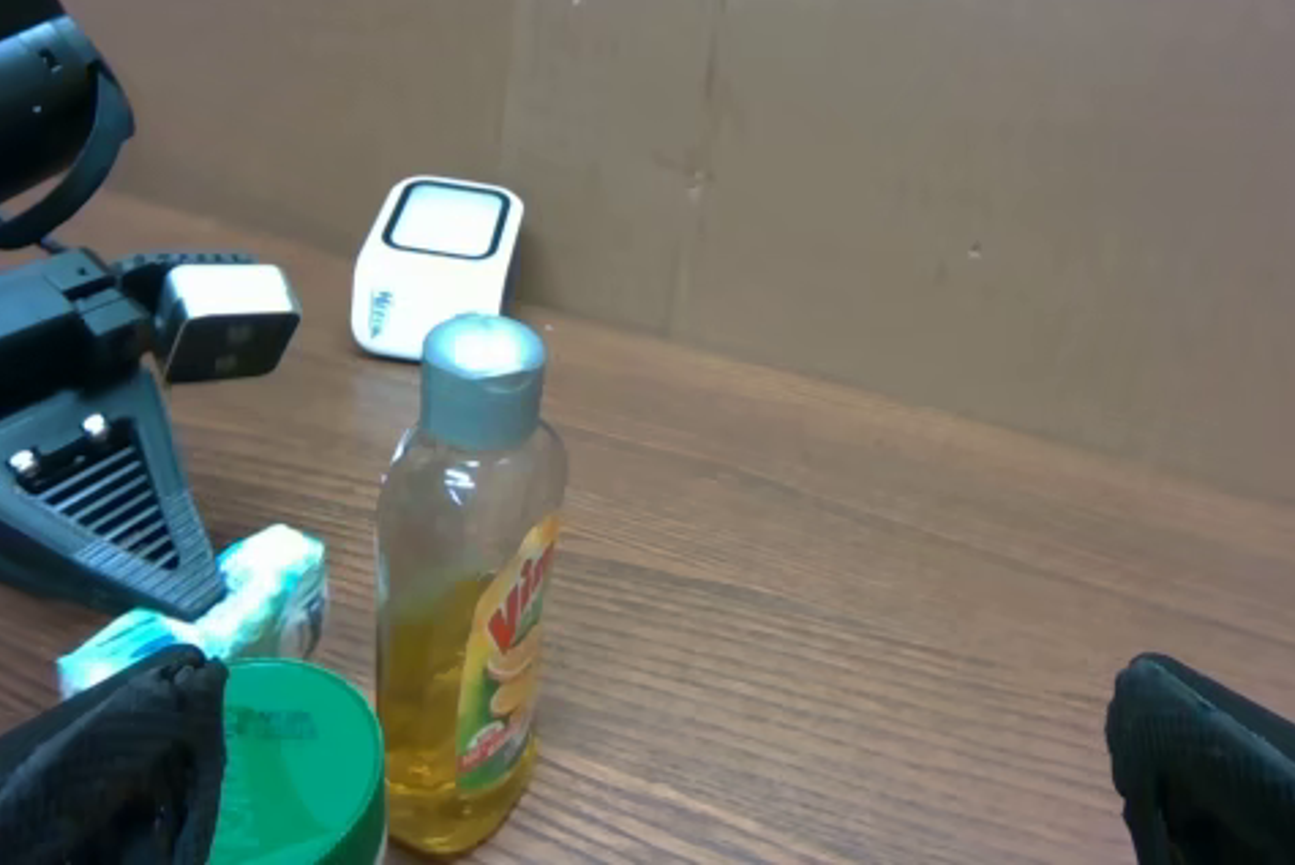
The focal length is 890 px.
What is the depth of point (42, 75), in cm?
28.0
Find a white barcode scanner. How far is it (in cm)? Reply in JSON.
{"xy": [443, 236], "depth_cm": 56.3}
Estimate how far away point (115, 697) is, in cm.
7.8
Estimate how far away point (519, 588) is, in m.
0.235
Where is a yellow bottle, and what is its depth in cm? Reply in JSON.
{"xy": [481, 465], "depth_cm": 22.3}
